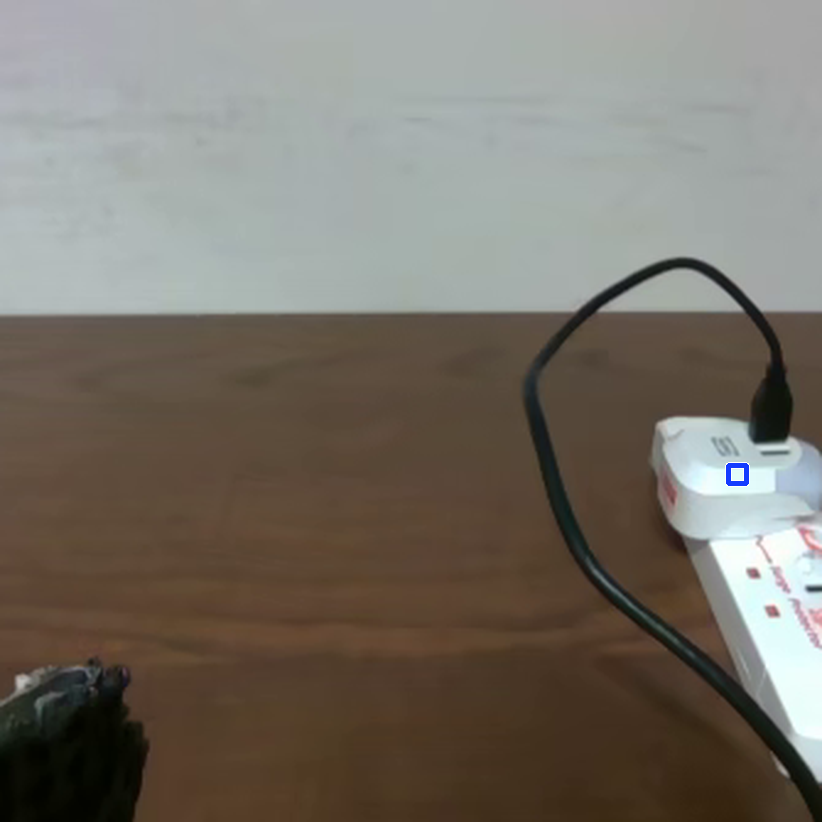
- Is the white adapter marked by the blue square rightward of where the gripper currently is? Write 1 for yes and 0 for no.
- 1
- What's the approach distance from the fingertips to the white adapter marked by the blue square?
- Roughly 23.6 centimeters
